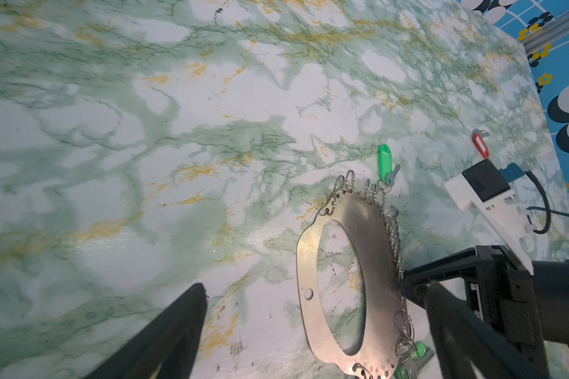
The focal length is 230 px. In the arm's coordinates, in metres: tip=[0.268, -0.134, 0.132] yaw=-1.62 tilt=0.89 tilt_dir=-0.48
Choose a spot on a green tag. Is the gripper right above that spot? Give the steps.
Green tag: at (384, 152)
Going straight down, the gripper lands at: (246, 269)
Offset right in the image: about 0.161 m
Offset up in the image: about 0.124 m
Image right, in the arm's axes = (cos(yaw), sin(yaw)) = (cos(-1.62), sin(-1.62)) = (-0.049, -0.999)
Image up, in the arm's axes = (-sin(yaw), cos(yaw)) = (0.999, -0.049)
Move = offset right * image right + offset up * image up = 0.161 * (-0.049, -0.999) + 0.124 * (0.999, -0.049) = (0.116, -0.167) m
New position = tip + move = (0.268, -0.134) + (0.116, -0.167) = (0.384, -0.301) m
Distance to move = sqrt(0.116^2 + (-0.167)^2) = 0.203 m
Lined up (within 0.02 m)? 0.203 >= 0.02, so no
